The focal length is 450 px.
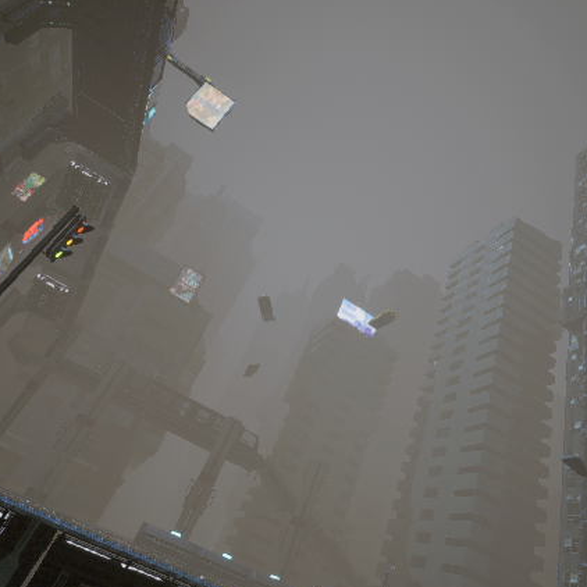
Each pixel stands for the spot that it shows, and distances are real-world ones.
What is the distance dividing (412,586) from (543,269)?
56.2 meters

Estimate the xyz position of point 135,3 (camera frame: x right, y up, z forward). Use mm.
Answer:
(-9582, 17570, 28787)

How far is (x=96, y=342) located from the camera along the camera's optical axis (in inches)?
2930

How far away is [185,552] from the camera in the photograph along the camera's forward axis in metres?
42.4

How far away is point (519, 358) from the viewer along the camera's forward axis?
65.7 m

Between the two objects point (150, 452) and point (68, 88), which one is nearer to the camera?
point (68, 88)

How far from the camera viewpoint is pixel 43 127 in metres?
37.0

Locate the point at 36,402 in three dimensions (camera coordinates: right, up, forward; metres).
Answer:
(-38.29, -16.68, 67.41)

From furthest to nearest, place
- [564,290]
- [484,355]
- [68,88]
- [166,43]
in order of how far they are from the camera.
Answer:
[484,355] > [564,290] > [68,88] > [166,43]

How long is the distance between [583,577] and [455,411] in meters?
31.0

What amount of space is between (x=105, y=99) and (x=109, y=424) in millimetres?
46021

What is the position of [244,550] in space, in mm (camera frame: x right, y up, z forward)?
(-7583, -40048, 67067)

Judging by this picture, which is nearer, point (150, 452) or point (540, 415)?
point (540, 415)

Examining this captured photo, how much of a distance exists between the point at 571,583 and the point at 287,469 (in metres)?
47.0

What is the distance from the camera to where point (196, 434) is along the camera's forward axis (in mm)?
60341

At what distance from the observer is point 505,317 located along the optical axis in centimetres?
6816

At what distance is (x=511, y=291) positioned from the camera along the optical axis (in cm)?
7138

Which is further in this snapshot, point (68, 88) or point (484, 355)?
point (484, 355)

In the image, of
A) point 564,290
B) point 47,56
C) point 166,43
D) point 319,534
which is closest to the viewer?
point 166,43

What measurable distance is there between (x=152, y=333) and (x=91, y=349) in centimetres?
990

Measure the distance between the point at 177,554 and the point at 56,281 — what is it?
31022 mm

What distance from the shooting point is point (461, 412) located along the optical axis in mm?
63490

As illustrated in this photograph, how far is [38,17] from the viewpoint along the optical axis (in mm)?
29419
